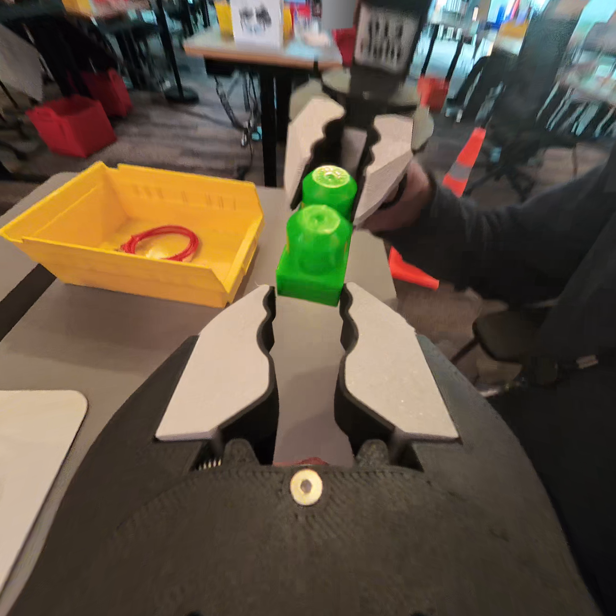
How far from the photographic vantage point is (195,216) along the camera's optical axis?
50.6 cm

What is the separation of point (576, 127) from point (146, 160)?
377.3 centimetres

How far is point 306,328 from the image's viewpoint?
40.1cm

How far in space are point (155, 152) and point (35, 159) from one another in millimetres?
831

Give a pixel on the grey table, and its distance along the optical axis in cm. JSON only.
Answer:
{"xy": [100, 333], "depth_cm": 36.7}

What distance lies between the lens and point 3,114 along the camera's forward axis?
2397mm

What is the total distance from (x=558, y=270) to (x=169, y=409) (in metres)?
0.434

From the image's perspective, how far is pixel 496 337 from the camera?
0.347m

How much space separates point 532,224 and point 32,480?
624mm

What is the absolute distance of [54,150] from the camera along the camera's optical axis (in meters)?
2.003

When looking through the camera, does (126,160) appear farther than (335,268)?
Yes

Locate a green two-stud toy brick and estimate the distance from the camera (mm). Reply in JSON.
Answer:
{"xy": [313, 253], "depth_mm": 105}

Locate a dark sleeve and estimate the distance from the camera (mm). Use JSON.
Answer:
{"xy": [483, 233], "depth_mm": 325}

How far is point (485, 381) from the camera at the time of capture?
1.142m

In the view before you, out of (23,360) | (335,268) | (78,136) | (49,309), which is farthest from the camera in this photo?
(78,136)

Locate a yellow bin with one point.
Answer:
(83, 246)

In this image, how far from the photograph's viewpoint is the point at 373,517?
4.5 cm

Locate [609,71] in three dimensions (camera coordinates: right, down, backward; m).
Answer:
(2.476, -1.946, -2.123)

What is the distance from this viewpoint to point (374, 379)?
75 millimetres

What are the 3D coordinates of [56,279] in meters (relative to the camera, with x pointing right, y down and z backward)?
(-0.407, -0.046, -0.418)

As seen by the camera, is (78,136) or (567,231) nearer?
(567,231)
